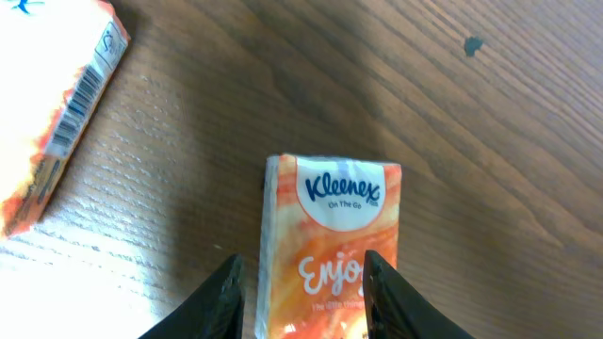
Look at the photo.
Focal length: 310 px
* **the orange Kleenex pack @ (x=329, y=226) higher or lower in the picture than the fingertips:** Higher
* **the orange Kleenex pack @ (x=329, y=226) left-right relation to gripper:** Right
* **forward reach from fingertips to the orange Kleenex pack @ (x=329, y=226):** 0.016 m
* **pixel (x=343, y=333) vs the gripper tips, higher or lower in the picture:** Lower
